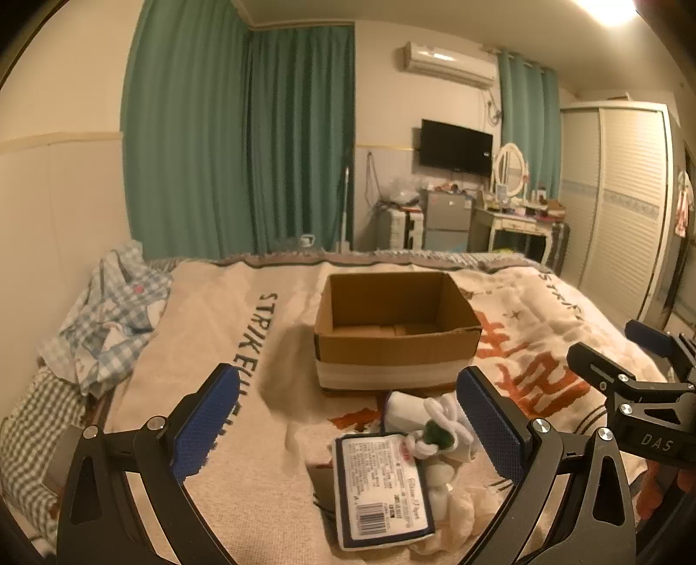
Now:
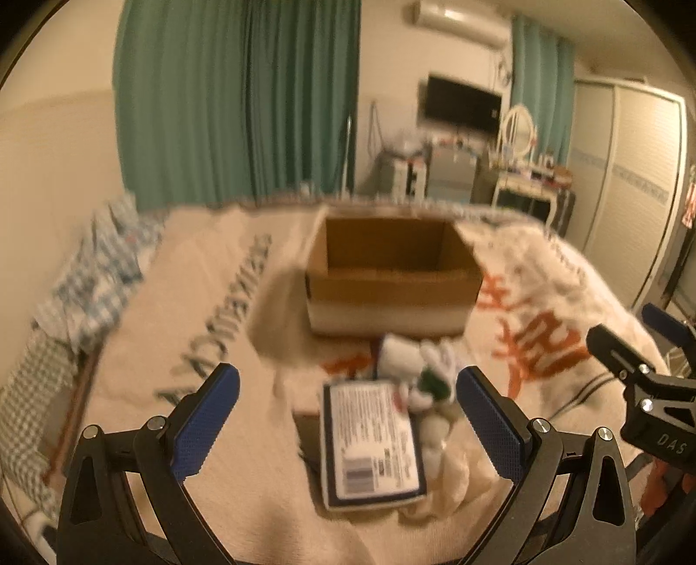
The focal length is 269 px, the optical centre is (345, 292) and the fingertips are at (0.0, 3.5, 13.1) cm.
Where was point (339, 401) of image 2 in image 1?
[351, 453]
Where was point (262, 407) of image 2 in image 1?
[275, 459]
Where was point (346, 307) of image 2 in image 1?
[353, 365]
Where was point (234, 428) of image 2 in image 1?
[250, 479]
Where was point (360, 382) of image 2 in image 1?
[369, 436]
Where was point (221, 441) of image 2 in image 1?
[240, 490]
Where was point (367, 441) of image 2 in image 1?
[378, 488]
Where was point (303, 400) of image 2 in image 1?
[315, 453]
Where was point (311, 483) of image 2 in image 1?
[326, 527]
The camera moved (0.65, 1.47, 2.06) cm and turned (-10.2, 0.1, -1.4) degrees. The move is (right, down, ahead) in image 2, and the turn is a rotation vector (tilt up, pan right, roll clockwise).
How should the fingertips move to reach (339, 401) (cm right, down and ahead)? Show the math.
Match in image 1: (351, 453)
Lens distortion: too large to triangulate
Estimated depth ≈ 21.2 cm
Right of the camera ≈ -0.5 cm
Down from the camera ≈ 9.1 cm
Offset = (right, down, depth) − fingertips = (-0.5, 9.1, 21.2) − (0.0, 3.5, 13.1) = (-0.5, 5.6, 8.1) cm
Is that point where the fingertips would close? no
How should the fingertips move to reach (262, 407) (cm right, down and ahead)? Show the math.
Match in image 1: (275, 459)
Lens distortion: too large to triangulate
Estimated depth ≈ 24.5 cm
Right of the camera ≈ -8.4 cm
Down from the camera ≈ 11.6 cm
Offset = (right, down, depth) − fingertips = (-8.4, 11.6, 24.5) − (0.0, 3.5, 13.1) = (-8.4, 8.1, 11.4) cm
Is that point where the fingertips would close? no
